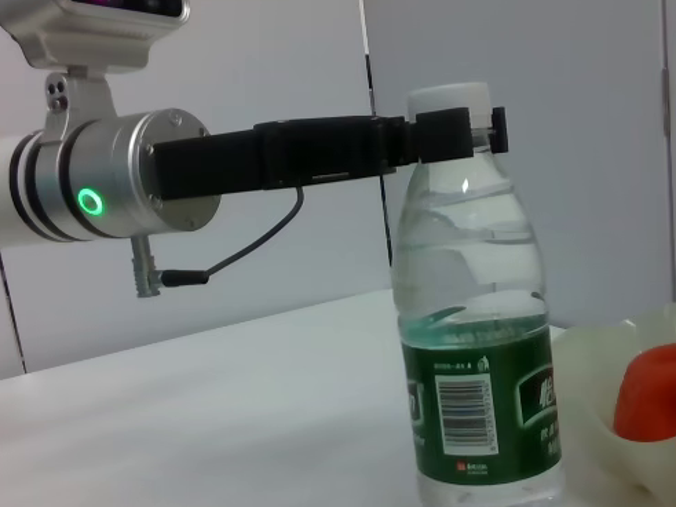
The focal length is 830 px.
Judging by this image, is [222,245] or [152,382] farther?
[222,245]

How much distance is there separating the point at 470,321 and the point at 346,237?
0.637m

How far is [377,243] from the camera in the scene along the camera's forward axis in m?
0.965

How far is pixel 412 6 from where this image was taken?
0.840m

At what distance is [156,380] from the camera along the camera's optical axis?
729 mm

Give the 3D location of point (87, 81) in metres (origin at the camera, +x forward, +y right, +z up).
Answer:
(0.377, -0.109, 0.075)

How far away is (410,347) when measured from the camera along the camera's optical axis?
0.330 metres

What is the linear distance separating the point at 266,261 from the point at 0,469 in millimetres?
395

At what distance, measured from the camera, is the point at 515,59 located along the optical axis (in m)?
0.722

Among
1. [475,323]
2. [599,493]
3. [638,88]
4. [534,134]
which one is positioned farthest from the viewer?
[534,134]

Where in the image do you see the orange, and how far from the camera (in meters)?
[675,390], 0.411 meters

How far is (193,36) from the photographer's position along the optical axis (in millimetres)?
856

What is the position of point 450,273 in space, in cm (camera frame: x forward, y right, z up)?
(31.6, 4.3, -0.8)

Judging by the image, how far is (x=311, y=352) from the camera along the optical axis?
2.483 ft

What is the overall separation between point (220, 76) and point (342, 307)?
273mm

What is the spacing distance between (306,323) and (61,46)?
0.534 m

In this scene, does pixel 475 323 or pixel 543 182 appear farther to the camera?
pixel 543 182

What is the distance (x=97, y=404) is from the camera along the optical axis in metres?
0.689
